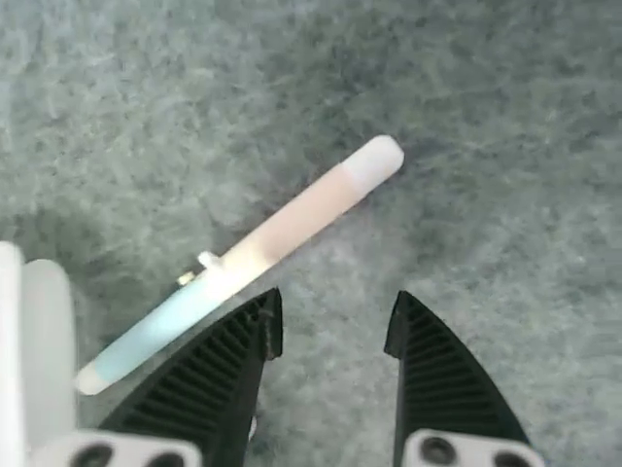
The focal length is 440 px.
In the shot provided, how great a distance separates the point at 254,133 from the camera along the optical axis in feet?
0.440

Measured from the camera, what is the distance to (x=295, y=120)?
0.428 ft

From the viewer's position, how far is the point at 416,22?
0.118 metres

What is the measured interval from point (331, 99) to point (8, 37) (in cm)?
11.6

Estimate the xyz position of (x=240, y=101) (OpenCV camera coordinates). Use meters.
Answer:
(-0.024, -0.040, 0.133)

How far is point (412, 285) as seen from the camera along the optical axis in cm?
13.3

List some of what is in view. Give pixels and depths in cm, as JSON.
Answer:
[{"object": "pale pastel pen", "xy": [258, 244], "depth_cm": 13.2}]

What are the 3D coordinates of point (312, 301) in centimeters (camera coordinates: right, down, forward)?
(-0.3, 2.2, 14.1)

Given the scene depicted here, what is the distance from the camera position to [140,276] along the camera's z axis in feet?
0.504

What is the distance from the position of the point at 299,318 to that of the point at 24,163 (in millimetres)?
111

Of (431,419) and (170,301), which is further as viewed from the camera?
(170,301)

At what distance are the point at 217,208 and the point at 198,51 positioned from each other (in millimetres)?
48

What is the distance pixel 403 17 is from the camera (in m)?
0.119

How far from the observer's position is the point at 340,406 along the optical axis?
147 mm

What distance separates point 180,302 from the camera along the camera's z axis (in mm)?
143

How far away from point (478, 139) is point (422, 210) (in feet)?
0.081

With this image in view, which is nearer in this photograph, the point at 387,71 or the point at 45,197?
the point at 387,71

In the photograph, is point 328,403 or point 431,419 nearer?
point 431,419
